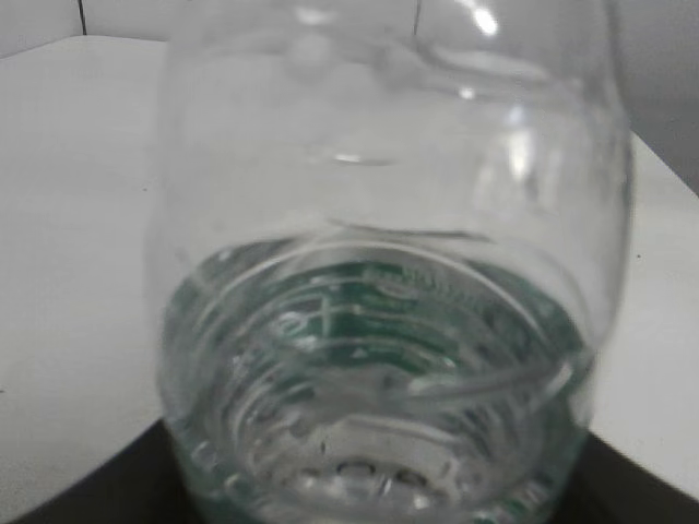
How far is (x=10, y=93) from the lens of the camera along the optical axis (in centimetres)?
47.1

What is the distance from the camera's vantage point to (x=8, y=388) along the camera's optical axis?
0.613 ft

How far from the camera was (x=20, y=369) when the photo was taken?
195 mm

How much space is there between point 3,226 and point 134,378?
0.143m

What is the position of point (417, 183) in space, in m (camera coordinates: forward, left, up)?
(0.352, -0.045, 0.039)

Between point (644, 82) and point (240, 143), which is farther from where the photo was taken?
point (644, 82)

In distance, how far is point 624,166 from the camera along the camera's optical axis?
0.413 m

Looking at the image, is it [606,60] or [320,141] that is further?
[606,60]

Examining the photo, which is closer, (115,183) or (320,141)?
(115,183)

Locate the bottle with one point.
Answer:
(382, 328)

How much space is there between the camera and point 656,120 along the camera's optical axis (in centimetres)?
60.3

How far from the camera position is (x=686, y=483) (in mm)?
173

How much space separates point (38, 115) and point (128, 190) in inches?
6.56

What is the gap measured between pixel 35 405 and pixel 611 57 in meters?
0.634

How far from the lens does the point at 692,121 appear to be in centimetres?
58.9

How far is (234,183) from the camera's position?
33.2cm

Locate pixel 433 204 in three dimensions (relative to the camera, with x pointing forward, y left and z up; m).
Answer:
(0.327, -0.051, 0.024)

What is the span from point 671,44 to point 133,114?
0.534 meters
